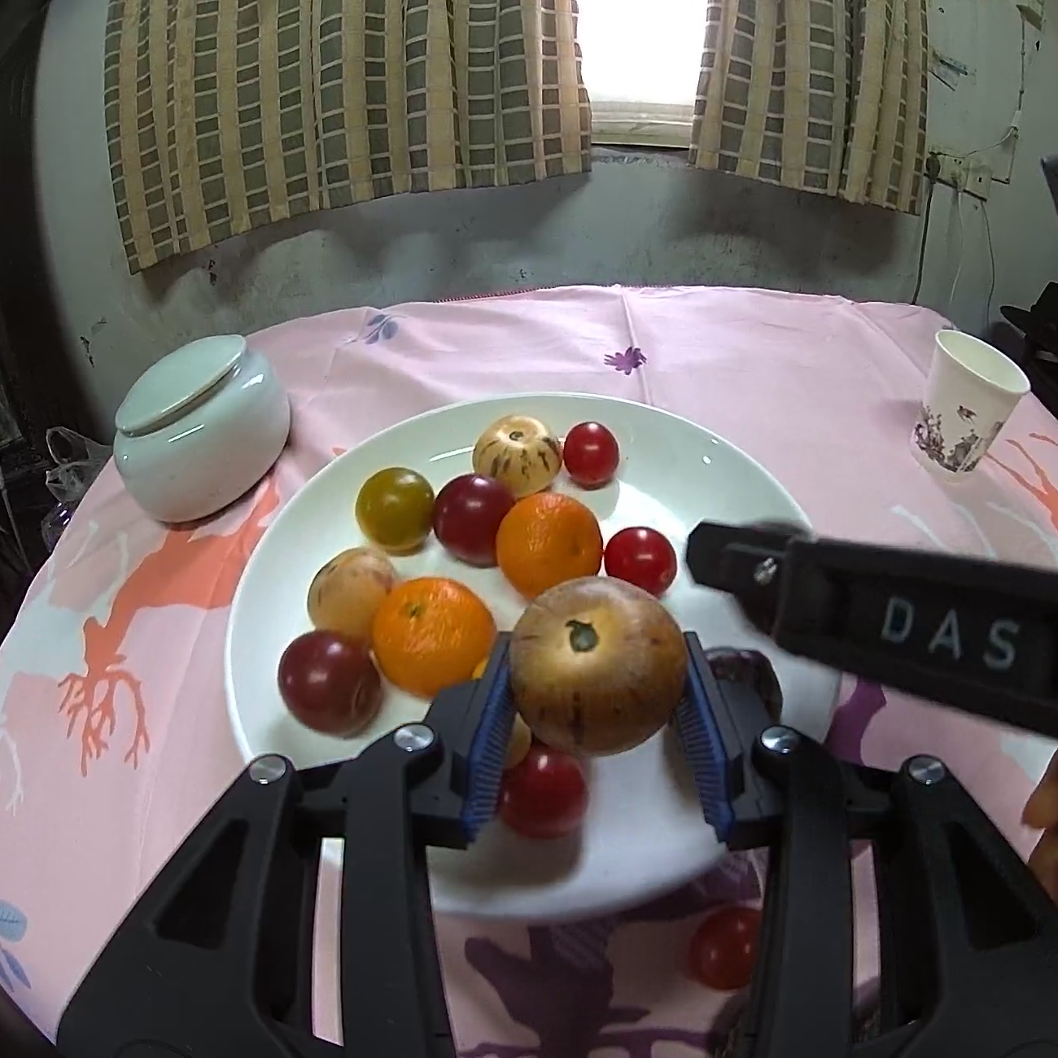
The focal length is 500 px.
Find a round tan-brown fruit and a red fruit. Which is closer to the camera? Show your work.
Round tan-brown fruit: at (596, 652), depth ~ 9.6 cm
Red fruit: at (470, 509), depth ~ 20.7 cm
Comparison: 9.6 < 20.7
Answer: round tan-brown fruit
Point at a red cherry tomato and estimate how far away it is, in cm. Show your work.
Location: (592, 456)
Endpoints: (591, 421), (591, 487)
Size in the image = 487 - 421 = 66 px
Real size ~ 3.4 cm
Distance = focal length * real size / size in the image = 500 * 3.4 / 66 = 25.8 cm
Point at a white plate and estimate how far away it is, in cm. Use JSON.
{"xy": [642, 842], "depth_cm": 13.4}
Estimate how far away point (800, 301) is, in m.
0.446
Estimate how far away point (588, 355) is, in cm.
35.4
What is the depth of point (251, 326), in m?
0.794
